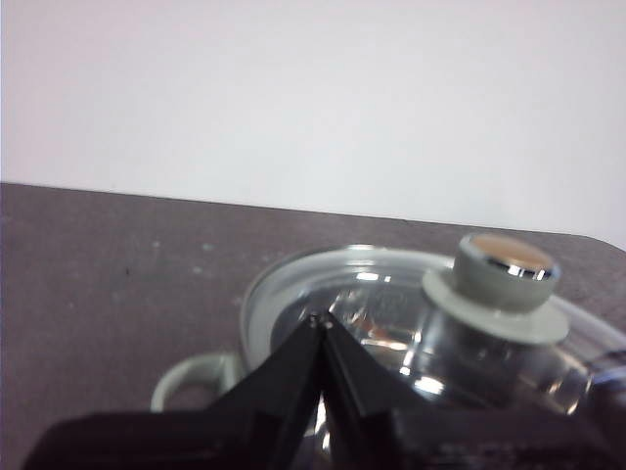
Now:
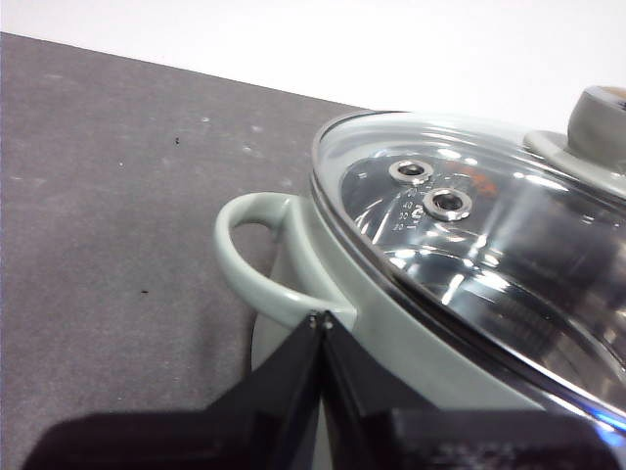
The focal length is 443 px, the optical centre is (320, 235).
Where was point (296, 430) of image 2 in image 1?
on the gripper
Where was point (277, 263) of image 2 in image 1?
hidden
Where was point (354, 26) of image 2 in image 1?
[292, 143]
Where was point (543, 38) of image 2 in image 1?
[459, 138]
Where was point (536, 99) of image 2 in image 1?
[464, 188]
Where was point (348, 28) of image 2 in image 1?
[287, 145]
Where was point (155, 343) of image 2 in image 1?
out of view
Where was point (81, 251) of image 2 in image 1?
[30, 408]
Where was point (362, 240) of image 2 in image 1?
hidden
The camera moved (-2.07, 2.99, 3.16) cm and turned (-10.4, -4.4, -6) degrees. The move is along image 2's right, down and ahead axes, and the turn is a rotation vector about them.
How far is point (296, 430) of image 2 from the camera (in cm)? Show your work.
Same point in image 1: it moves with the camera, so can't triangulate
Depth: about 8.8 cm
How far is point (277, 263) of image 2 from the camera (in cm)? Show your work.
Same point in image 1: hidden, so can't triangulate
Depth: about 19.0 cm
